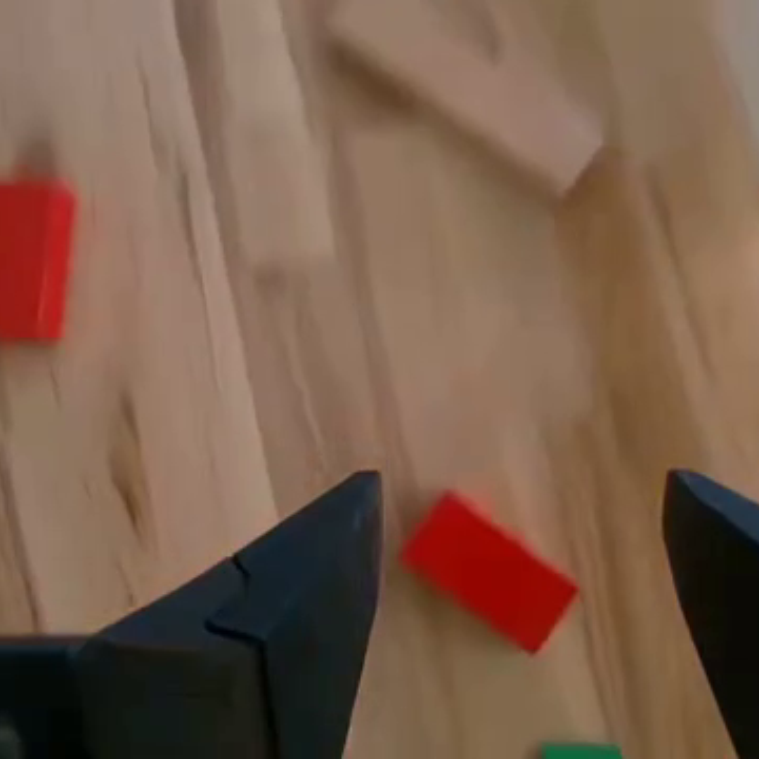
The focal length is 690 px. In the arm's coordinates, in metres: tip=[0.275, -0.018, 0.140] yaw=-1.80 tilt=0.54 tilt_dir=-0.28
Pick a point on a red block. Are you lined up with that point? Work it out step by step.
Red block: pixel (464, 555)
Spot straight below the gripper: (481, 504)
Gap right in the picture ≈ -0.006 m
Gap up in the picture ≈ -0.018 m
Picture right, in the arm's axes = (cos(yaw), sin(yaw)) = (cos(-1.80), sin(-1.80)) = (-0.227, -0.974)
Picture up, in the arm's axes = (-sin(yaw), cos(yaw)) = (0.974, -0.227)
Move = gap right × picture right + gap up × picture up = -0.006 × (-0.227, -0.974) + (-0.018) × (0.974, -0.227) = (-0.016, 0.010) m
Target = tip + move = (0.275, -0.018) + (-0.016, 0.010) = (0.259, -0.008) m
Distance to move = √((-0.016)² + 0.010²) = 0.019 m
Lined up (within 0.02 m)? 0.019 < 0.02, so yes
